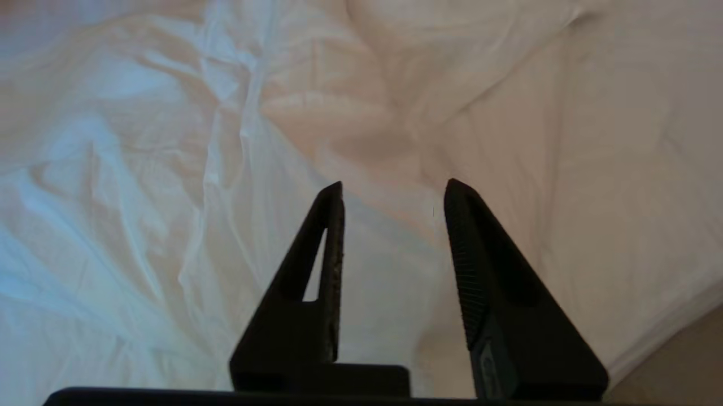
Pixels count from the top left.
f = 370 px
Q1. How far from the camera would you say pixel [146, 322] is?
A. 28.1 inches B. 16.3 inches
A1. B. 16.3 inches

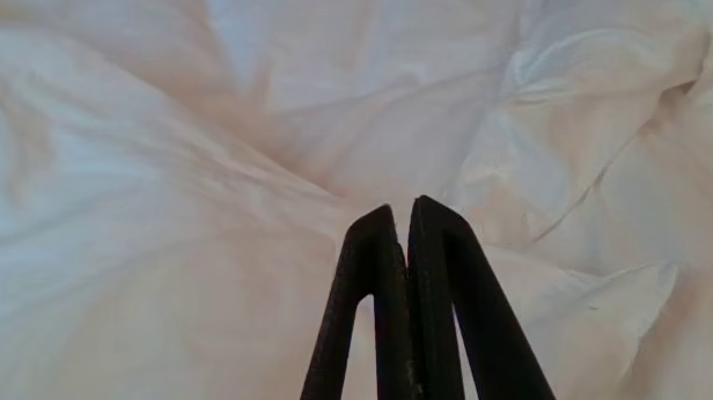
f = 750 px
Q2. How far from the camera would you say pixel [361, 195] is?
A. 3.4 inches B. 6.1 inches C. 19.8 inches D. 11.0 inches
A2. C. 19.8 inches

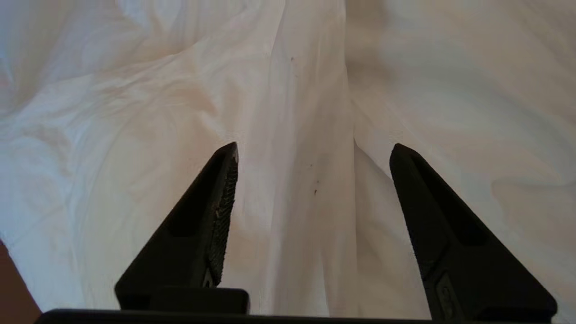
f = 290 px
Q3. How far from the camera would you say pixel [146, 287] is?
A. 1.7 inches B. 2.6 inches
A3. B. 2.6 inches

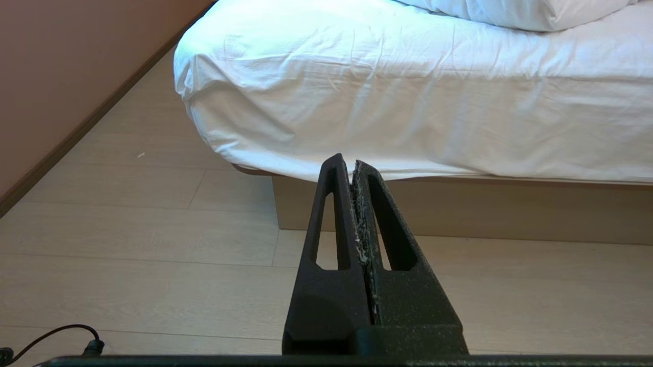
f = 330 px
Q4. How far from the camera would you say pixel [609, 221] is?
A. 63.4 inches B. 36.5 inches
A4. B. 36.5 inches

